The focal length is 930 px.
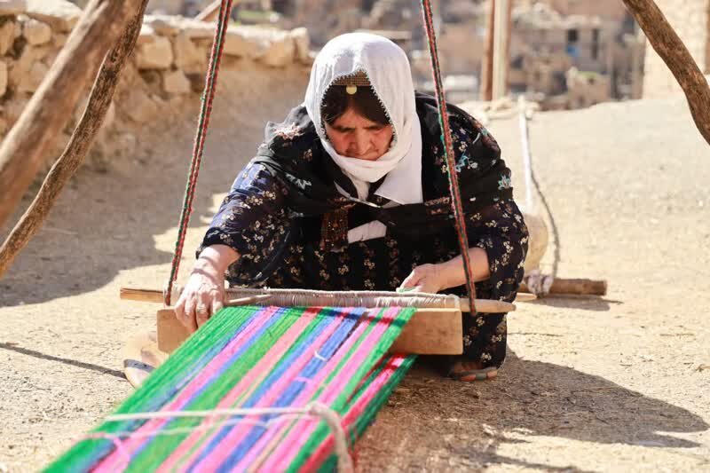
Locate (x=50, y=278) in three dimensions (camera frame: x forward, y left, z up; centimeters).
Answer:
(493, 162, -22)

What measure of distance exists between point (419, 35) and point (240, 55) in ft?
67.8

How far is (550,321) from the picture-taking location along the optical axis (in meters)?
4.20

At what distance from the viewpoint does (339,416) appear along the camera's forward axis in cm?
208

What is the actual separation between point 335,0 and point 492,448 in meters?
27.6

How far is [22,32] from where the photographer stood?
6.81 meters

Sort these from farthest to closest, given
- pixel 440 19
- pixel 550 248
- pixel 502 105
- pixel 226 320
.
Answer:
pixel 440 19, pixel 502 105, pixel 550 248, pixel 226 320

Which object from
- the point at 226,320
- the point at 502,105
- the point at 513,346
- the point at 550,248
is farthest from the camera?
the point at 502,105

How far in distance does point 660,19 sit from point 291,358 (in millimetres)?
1634

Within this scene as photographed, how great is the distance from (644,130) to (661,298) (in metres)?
3.97

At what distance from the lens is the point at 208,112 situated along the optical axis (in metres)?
2.71

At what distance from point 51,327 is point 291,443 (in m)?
2.20

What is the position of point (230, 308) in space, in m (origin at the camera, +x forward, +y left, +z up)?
(2.72, 0.37, -0.21)

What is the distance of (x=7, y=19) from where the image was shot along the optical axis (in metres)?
6.69

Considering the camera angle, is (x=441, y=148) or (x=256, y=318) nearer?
(x=256, y=318)

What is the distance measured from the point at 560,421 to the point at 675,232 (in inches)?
148

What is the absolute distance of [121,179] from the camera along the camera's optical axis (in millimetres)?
7535

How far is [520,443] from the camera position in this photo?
2.59 metres

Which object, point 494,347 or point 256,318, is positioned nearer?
point 256,318

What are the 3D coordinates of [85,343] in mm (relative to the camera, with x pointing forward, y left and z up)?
(3615, 1051, -419)

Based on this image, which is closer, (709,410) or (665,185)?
(709,410)

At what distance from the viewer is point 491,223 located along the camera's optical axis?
3094 mm

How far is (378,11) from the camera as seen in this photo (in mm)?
27719
